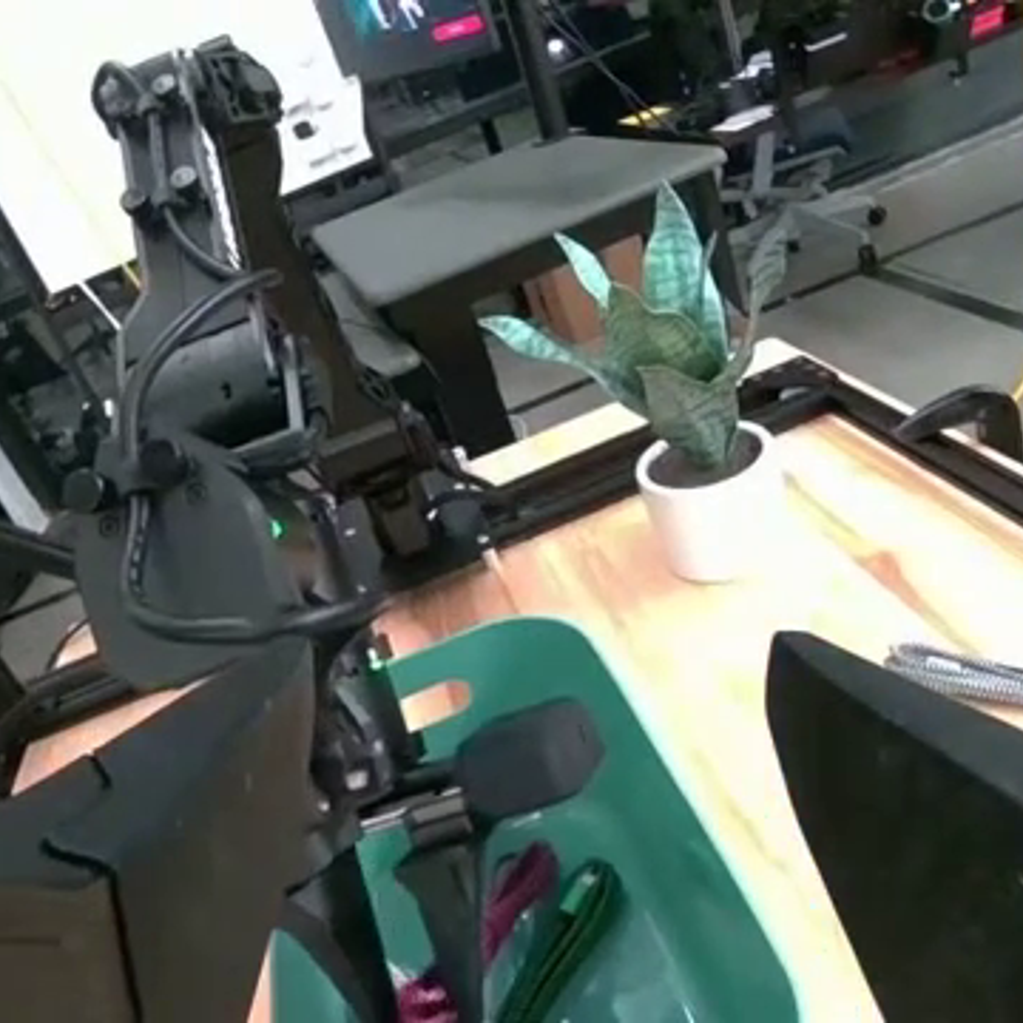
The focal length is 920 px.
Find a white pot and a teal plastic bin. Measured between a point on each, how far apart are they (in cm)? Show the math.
White pot: pixel (708, 515), depth ≈ 60.3 cm
Teal plastic bin: pixel (683, 967), depth ≈ 40.2 cm
Gap in the image plane ≈ 20.9 cm
Depth gap = 60.3 − 40.2 = 20.1 cm
Total distance = √(gap in the image plane² + depth gap²) = √(20.9² + 20.1²) = 29.0 cm
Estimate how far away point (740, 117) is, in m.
2.25
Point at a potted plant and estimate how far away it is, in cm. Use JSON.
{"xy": [669, 367], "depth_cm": 55.1}
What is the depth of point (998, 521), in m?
0.58
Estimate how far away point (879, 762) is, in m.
0.08
